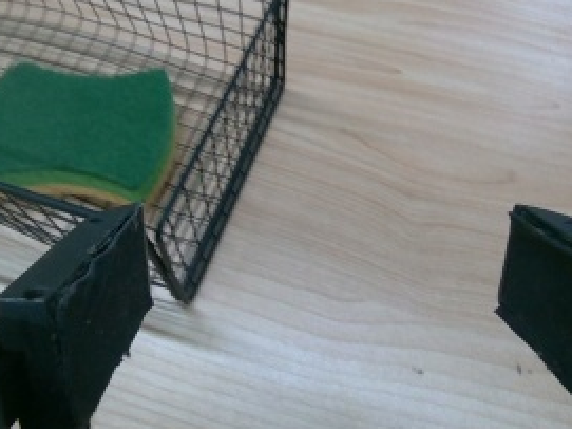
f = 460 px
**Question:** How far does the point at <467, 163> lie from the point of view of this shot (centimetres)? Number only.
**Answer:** 25.3

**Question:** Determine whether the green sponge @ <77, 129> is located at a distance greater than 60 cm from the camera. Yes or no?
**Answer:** no

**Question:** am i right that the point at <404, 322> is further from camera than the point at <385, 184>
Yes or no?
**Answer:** no

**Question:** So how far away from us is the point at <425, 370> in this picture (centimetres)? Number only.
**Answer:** 20.0

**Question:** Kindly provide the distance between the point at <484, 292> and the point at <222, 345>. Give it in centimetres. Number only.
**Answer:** 12.4

